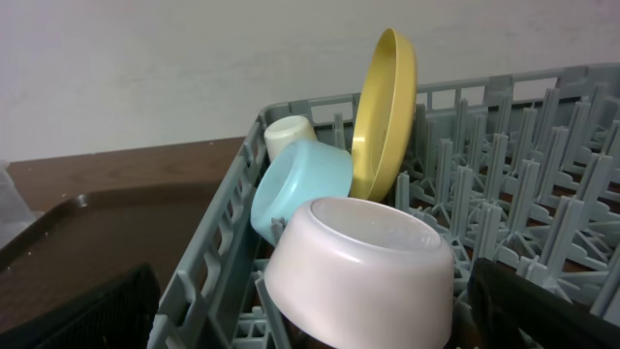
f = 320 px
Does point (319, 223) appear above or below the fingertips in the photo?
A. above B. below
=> A
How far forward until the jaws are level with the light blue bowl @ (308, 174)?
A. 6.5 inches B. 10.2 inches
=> A
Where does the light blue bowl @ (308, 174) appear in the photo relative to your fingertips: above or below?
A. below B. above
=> B
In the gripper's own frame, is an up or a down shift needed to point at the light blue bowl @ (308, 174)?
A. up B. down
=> B
